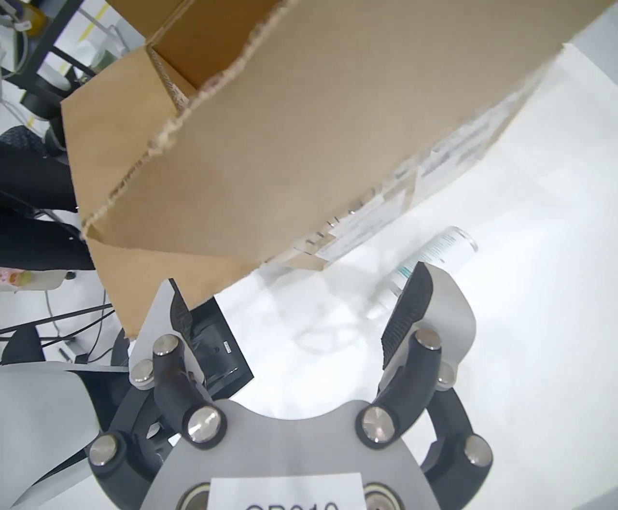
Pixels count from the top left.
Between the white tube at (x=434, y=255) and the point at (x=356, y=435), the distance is 26 centimetres.
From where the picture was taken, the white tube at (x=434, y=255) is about 27 centimetres away.
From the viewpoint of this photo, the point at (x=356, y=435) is 6 centimetres away.
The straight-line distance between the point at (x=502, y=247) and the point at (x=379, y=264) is 14 centimetres.
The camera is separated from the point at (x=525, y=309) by 25 centimetres.
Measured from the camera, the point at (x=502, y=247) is 26 centimetres away.
